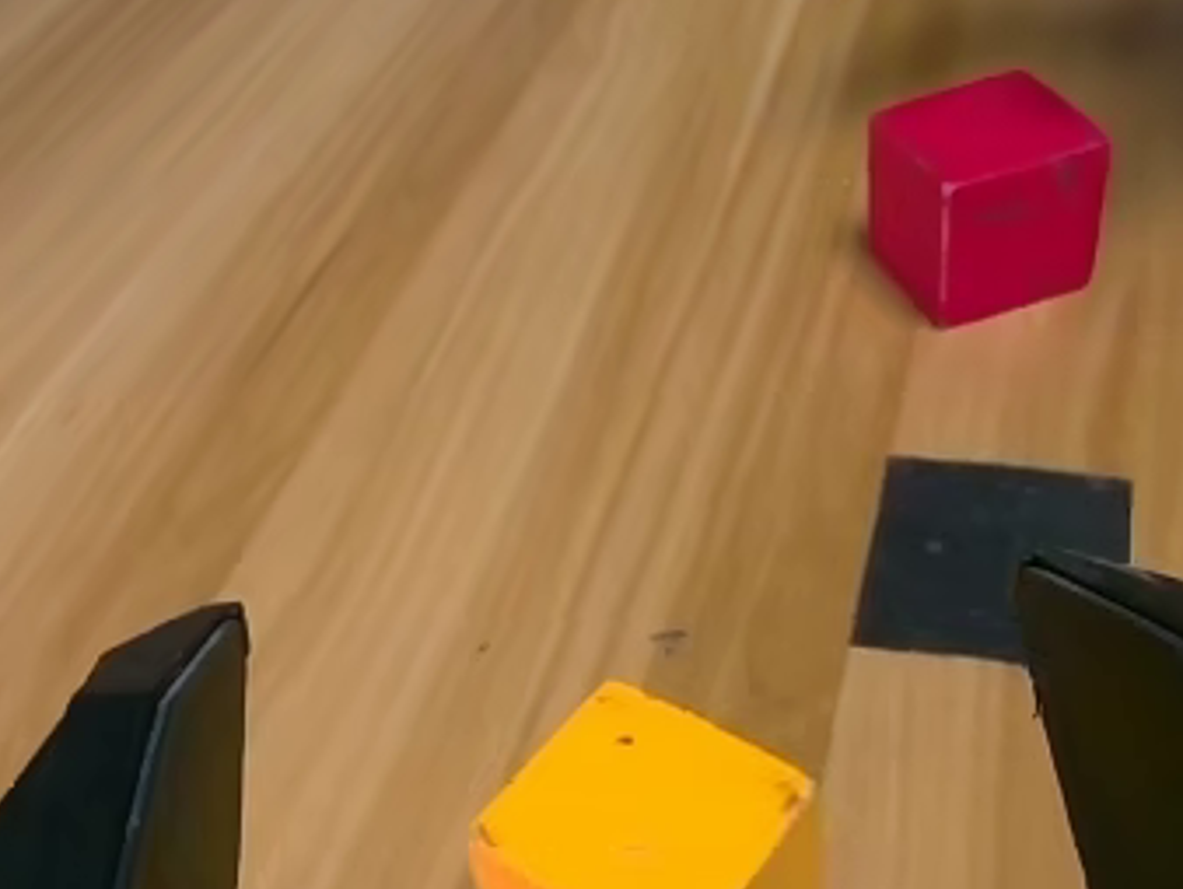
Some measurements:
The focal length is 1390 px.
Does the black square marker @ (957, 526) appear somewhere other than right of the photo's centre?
No

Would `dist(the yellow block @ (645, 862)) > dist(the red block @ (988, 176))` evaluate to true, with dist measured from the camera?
No

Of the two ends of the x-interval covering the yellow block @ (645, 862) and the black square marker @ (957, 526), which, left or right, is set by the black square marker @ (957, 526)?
Right

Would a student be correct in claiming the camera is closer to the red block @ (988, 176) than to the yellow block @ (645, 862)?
No

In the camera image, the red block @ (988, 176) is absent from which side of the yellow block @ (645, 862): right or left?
Left

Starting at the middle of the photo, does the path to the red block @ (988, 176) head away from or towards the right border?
Towards

